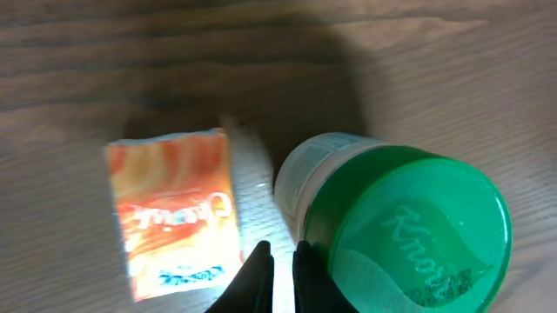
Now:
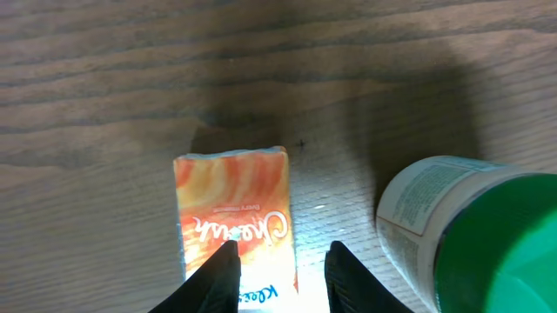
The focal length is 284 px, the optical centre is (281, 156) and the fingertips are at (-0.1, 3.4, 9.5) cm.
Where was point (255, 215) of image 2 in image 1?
[197, 197]
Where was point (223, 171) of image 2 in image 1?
[160, 156]
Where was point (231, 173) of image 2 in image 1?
[169, 157]
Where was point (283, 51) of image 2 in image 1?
[219, 30]
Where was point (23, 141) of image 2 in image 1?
out of view
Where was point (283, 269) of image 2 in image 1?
[227, 247]
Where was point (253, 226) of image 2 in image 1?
[196, 209]
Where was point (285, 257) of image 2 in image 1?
[230, 236]
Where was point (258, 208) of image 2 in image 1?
[200, 190]
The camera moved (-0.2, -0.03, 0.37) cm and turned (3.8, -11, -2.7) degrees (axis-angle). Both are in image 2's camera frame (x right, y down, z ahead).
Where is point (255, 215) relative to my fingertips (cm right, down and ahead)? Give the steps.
Same point in image 1: (197, 197)
Lens distortion: small
Without the rotation = (197, 197) rotated by (-3.8, 11, 2.7) degrees = (251, 212)
Disparity in x = 251 - 255 = -4 px, too small to triangulate
Depth by eye ≈ 12.3 cm
Right of the camera = (x - centre x) * depth / focal length = (255 - 281) * 12.3 / 284 = -1.1 cm
Down from the camera = (y - centre y) * depth / focal length = (215 - 156) * 12.3 / 284 = 2.6 cm
From the fingertips = (right, down, depth) - fingertips = (-1.1, 2.6, 12.3) - (-0.1, 3.4, 9.5) = (-1.0, -0.8, 2.8) cm
Between the fingers? no
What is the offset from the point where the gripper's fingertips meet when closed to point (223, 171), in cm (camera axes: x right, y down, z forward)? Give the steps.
Same point in image 1: (160, 156)
Lens distortion: small
Without the rotation = (160, 156) rotated by (-3.8, 11, 2.7) degrees = (220, 170)
Disparity in x = 220 - 223 = -3 px, too small to triangulate
Depth by eye ≈ 12.2 cm
Right of the camera = (x - centre x) * depth / focal length = (223 - 281) * 12.2 / 284 = -2.5 cm
Down from the camera = (y - centre y) * depth / focal length = (171 - 156) * 12.2 / 284 = 0.6 cm
From the fingertips = (right, down, depth) - fingertips = (-2.5, 0.6, 12.2) - (-0.1, 3.4, 9.5) = (-2.4, -2.8, 2.7) cm
Between the fingers? no
